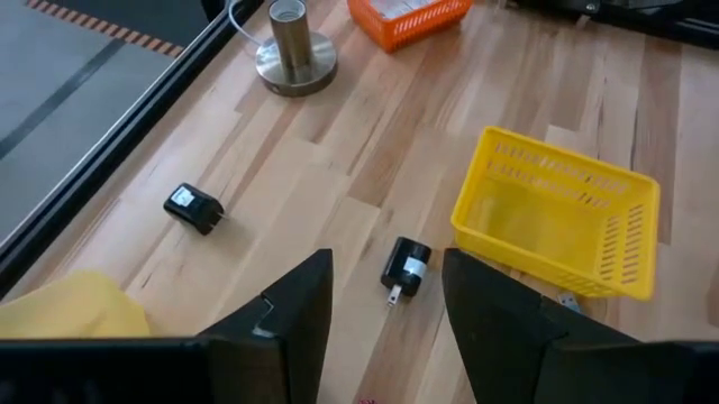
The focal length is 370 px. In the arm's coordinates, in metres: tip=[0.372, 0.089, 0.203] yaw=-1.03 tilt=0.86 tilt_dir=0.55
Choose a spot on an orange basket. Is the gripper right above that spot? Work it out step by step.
Orange basket: pixel (393, 33)
Spot straight below the gripper: (379, 358)
Gap right in the image ≈ 0.027 m
Gap up in the image ≈ 0.363 m
Image right, in the arm's axes = (cos(yaw), sin(yaw)) = (cos(-1.03), sin(-1.03)) = (0.515, -0.857)
Image up, in the arm's axes = (-sin(yaw), cos(yaw)) = (0.857, 0.515)
Move = gap right × image right + gap up × image up = 0.027 × (0.515, -0.857) + 0.363 × (0.857, 0.515) = (0.325, 0.164) m
Goal = tip + move = (0.372, 0.089) + (0.325, 0.164) = (0.697, 0.253) m
Length of the move = √(0.325² + 0.164²) = 0.364 m
Lined up (within 0.02 m)? 0.364 ≥ 0.02, so no
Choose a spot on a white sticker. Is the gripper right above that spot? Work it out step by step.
White sticker: pixel (183, 196)
Spot straight below the gripper: (379, 358)
Gap right in the image ≈ -0.179 m
Gap up in the image ≈ 0.135 m
Image right, in the arm's axes = (cos(yaw), sin(yaw)) = (cos(-1.03), sin(-1.03)) = (0.515, -0.857)
Image up, in the arm's axes = (-sin(yaw), cos(yaw)) = (0.857, 0.515)
Move = gap right × image right + gap up × image up = -0.179 × (0.515, -0.857) + 0.135 × (0.857, 0.515) = (0.024, 0.223) m
Goal = tip + move = (0.372, 0.089) + (0.024, 0.223) = (0.396, 0.312) m
Length of the move = √(0.024² + 0.223²) = 0.224 m
Lined up (within 0.02 m)? 0.224 ≥ 0.02, so no
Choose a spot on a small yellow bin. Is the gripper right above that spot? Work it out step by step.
Small yellow bin: pixel (555, 214)
Spot straight below the gripper: (379, 358)
Gap right in the image ≈ 0.180 m
Gap up in the image ≈ 0.132 m
Image right, in the arm's axes = (cos(yaw), sin(yaw)) = (cos(-1.03), sin(-1.03)) = (0.515, -0.857)
Image up, in the arm's axes = (-sin(yaw), cos(yaw)) = (0.857, 0.515)
Move = gap right × image right + gap up × image up = 0.180 × (0.515, -0.857) + 0.132 × (0.857, 0.515) = (0.206, -0.086) m
Goal = tip + move = (0.372, 0.089) + (0.206, -0.086) = (0.578, 0.003) m
Length of the move = √(0.206² + (-0.086)²) = 0.223 m
Lined up (within 0.02 m)? 0.223 ≥ 0.02, so no
